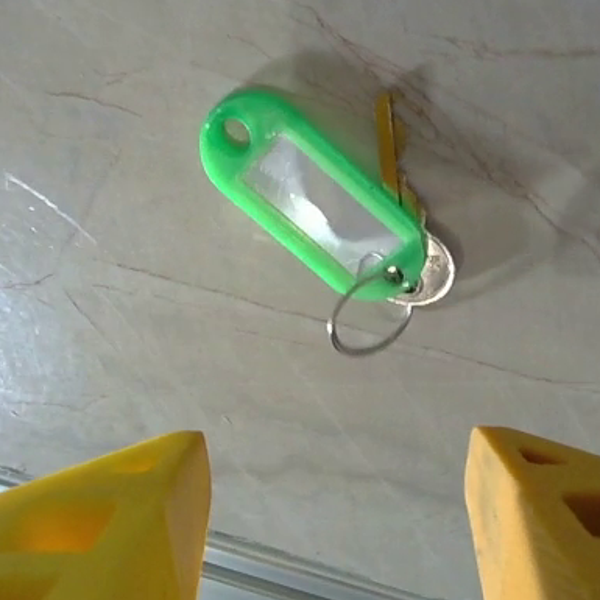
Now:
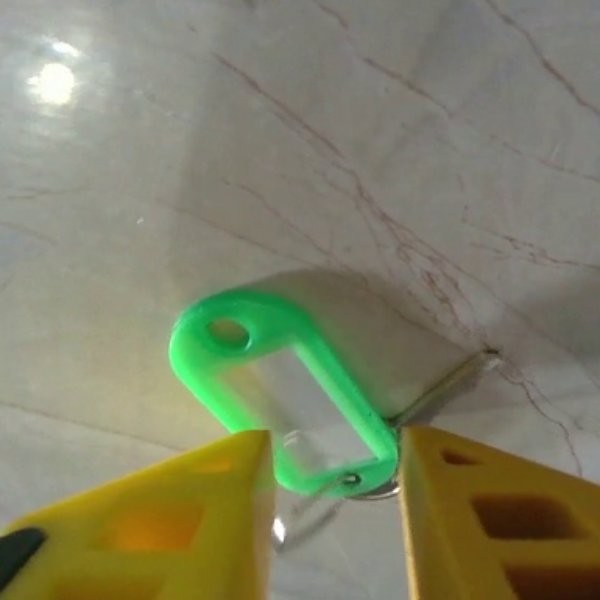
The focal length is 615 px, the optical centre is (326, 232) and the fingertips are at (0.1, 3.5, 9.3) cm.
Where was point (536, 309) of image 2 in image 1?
[504, 108]
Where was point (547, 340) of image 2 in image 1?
[529, 142]
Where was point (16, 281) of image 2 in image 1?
[123, 153]
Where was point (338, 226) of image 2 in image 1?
[314, 57]
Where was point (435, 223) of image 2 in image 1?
[385, 38]
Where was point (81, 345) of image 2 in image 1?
[173, 205]
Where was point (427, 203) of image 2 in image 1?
[373, 21]
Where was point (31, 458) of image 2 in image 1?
[164, 325]
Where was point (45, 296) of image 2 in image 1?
[143, 164]
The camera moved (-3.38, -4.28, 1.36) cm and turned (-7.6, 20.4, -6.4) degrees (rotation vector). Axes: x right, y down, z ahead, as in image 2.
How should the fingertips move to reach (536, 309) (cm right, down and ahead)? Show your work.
Match in image 1: (504, 108)
Lens distortion: small
With the camera's turn undone = (504, 108) rotated by (7.6, -20.4, 6.4) degrees = (300, 35)
Disparity in y = 35 - 309 = -274 px
Pixels from centre = 35 - 232 = -197 px
Depth = (focal length * move down - pixels from centre * move ahead) / disparity = (615 * (-4.28) - (-197) * 1.36) / (-274) = (-2632.2 - (-267.92)) / (-274) = -2364.28 / (-274) = 8.6 cm
Right of the camera = (x - centre x) * depth / focal length = (536 - 326) * 8.6 / 615 = 2.9 cm
Down from the camera = (y - centre y) * depth / focal length = (309 - 232) * 8.6 / 615 = 1.1 cm
From the fingertips = (right, down, depth) - fingertips = (2.9, 1.1, 8.6) - (0.1, 3.5, 9.3) = (2.8, -2.4, -0.7) cm
If I closed now, would that point be between the fingertips? no
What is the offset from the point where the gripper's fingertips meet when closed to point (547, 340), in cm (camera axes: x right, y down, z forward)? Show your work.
Match in image 1: (529, 142)
Lens distortion: small
With the camera's turn undone = (529, 142) rotated by (7.6, -20.4, 6.4) degrees = (318, 74)
Disparity in y = 74 - 340 = -266 px
Pixels from centre = 74 - 232 = -158 px
Depth = (focal length * move down - pixels from centre * move ahead) / disparity = (615 * (-4.28) - (-158) * 1.36) / (-266) = (-2632.2 - (-214.88)) / (-266) = -2417.32 / (-266) = 9.1 cm
Right of the camera = (x - centre x) * depth / focal length = (547 - 326) * 9.1 / 615 = 3.3 cm
Down from the camera = (y - centre y) * depth / focal length = (340 - 232) * 9.1 / 615 = 1.6 cm
From the fingertips = (right, down, depth) - fingertips = (3.3, 1.6, 9.1) - (0.1, 3.5, 9.3) = (3.2, -1.9, -0.2) cm
If I closed now, would that point be between the fingertips? maybe
